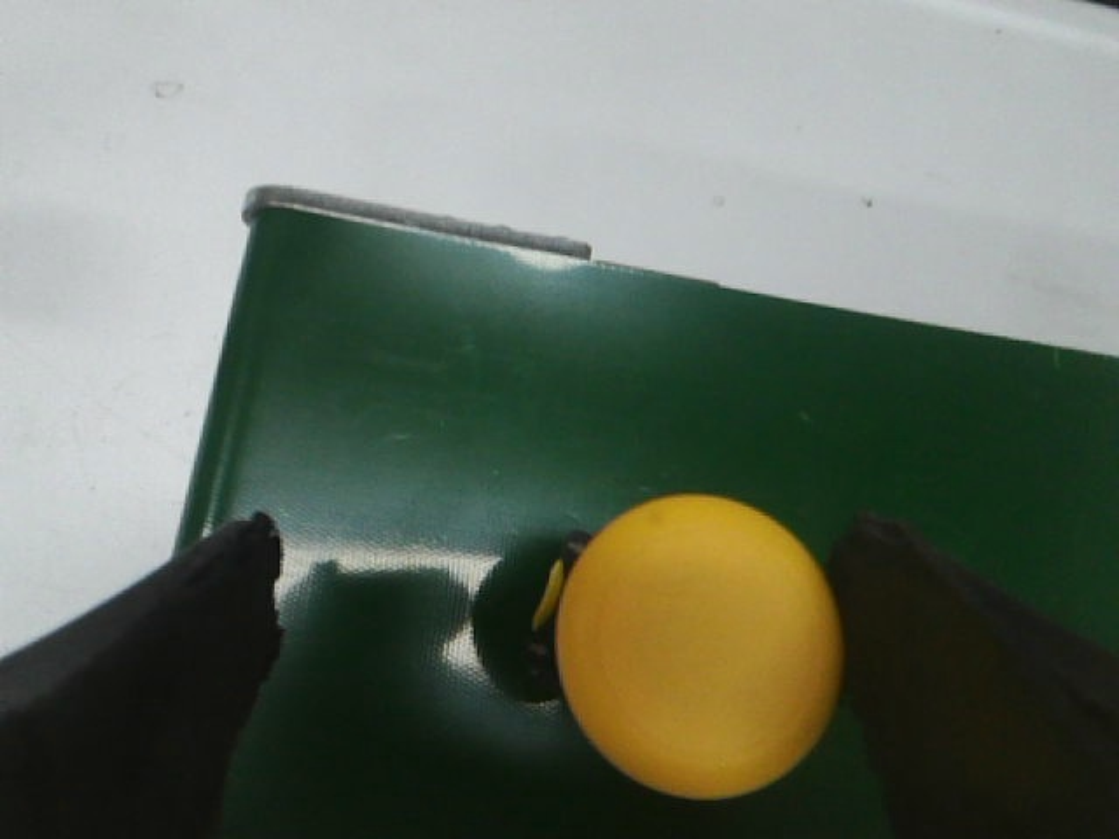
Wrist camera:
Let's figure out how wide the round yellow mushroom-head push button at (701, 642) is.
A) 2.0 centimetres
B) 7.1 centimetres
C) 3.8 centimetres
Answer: C)
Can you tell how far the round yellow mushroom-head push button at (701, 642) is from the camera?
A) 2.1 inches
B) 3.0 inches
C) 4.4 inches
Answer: C)
